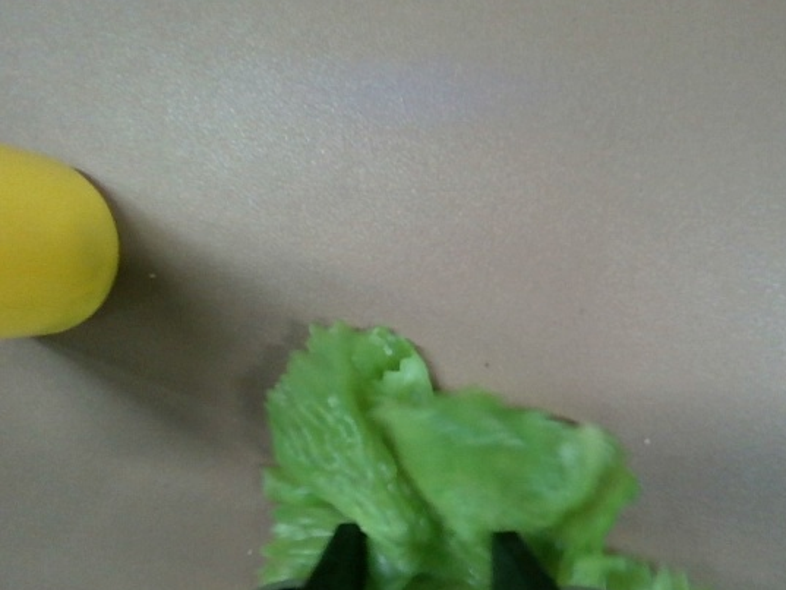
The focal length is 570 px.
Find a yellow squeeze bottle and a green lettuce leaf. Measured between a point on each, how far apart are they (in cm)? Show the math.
Yellow squeeze bottle: pixel (51, 262), depth ≈ 13.0 cm
Green lettuce leaf: pixel (439, 467), depth ≈ 14.3 cm
Difference in the image plane ≈ 10.2 cm
Depth difference = 14.3 − 13.0 = 1.3 cm
Total distance = √(difference in the image plane² + depth difference²) = √(10.2² + 1.3²) = 10.3 cm
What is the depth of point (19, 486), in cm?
16.1
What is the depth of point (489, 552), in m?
0.14
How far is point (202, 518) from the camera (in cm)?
16.0
